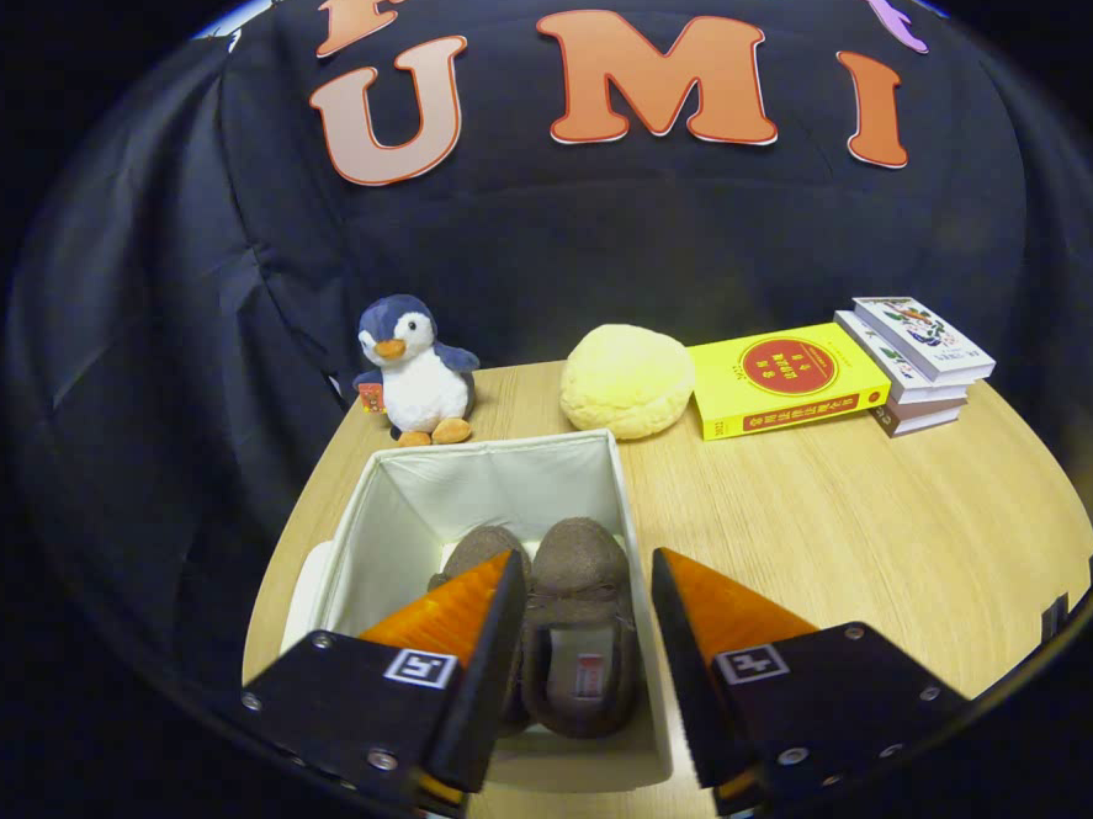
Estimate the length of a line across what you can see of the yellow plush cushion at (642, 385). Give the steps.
Real span ≈ 15.0 cm
Edges: (566, 367), (688, 397)
Apparent span = sqrt((688 - 566)^2 + (397 - 367)^2) = 126 px
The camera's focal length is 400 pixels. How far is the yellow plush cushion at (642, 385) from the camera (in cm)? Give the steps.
Distance from the camera = focal length * real span / apparent span = 400 * 15.0 / 126 = 47.6 cm
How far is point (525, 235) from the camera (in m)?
0.628
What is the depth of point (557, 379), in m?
0.634
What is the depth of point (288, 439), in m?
0.733
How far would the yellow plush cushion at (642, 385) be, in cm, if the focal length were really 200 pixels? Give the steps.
Distance from the camera = focal length * real span / apparent span = 200 * 15.0 / 126 = 23.8 cm
